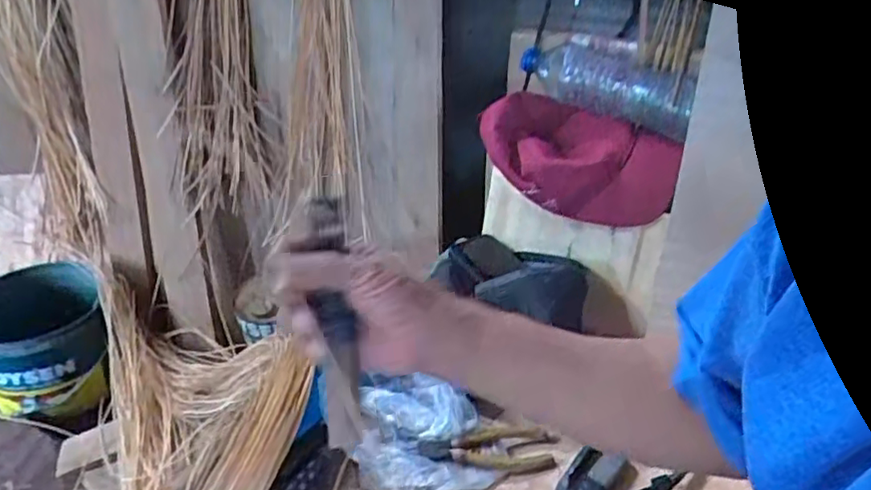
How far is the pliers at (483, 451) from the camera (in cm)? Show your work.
Edges: (415, 445), (556, 461)
Physical size parallel to the image plane ≈ 15.9 cm
Apparent size = √((556 - 415)² + (461 - 445)²) = 142 px
Focal length ≈ 630 px
Depth = focal length × physical size / apparent size = 630 × 15.9 / 142 = 70.5 cm
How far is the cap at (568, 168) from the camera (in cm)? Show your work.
Edges: (479, 132), (674, 193)
Physical size parallel to the image plane ≈ 26.2 cm
Apparent size = √((674 - 479)² + (193 - 132)²) = 204 px
Depth = focal length × physical size / apparent size = 630 × 26.2 / 204 = 80.9 cm
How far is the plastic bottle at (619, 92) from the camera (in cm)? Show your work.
Edges: (522, 55), (691, 110)
Physical size parallel to the image plane ≈ 22.9 cm
Apparent size = √((691 - 522)² + (110 - 55)²) = 178 px
Depth = focal length × physical size / apparent size = 630 × 22.9 / 178 = 81.1 cm
